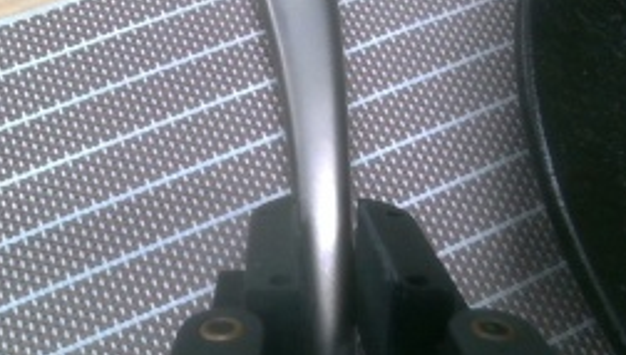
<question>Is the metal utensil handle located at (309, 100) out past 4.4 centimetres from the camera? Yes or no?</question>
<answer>yes</answer>
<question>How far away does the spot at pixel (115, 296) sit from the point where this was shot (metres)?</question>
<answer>0.10 metres</answer>
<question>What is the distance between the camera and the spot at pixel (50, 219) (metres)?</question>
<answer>0.11 metres</answer>
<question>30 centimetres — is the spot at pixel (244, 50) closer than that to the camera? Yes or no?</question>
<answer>yes</answer>
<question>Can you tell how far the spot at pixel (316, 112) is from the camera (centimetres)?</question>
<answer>10 centimetres</answer>
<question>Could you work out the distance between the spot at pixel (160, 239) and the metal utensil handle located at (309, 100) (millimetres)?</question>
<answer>42 millimetres</answer>
